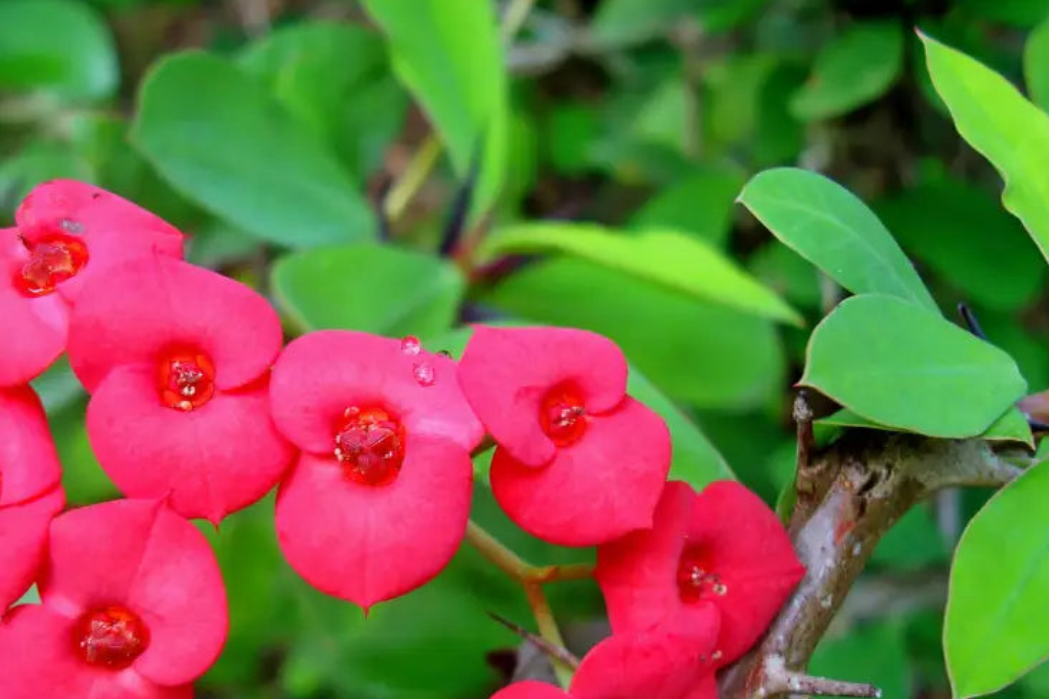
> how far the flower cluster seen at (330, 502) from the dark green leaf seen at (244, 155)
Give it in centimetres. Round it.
5 cm
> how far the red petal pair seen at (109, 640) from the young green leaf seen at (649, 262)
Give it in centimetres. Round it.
5 cm
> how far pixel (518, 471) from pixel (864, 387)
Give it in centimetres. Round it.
2 cm
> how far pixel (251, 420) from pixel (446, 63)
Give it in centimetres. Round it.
6 cm
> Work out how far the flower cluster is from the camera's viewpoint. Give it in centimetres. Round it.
10 cm
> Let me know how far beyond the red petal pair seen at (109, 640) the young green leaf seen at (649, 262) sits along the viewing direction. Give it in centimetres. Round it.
3 cm
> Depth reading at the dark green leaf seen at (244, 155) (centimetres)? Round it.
15 cm
